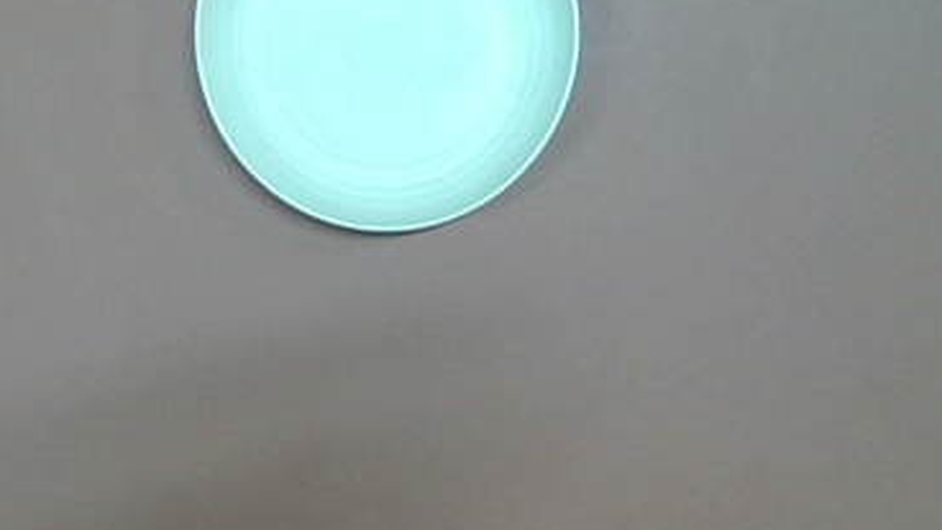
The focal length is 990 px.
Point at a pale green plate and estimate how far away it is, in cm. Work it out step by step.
Pixel: (387, 3)
Endpoints: (195, 34), (577, 34)
Apparent size = 577 - 195 = 382 px
True size ~ 22.4 cm
Depth = focal length * true size / apparent size = 990 * 22.4 / 382 = 58.1 cm
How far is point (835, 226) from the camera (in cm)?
61.6
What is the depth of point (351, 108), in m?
0.60
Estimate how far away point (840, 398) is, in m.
0.63
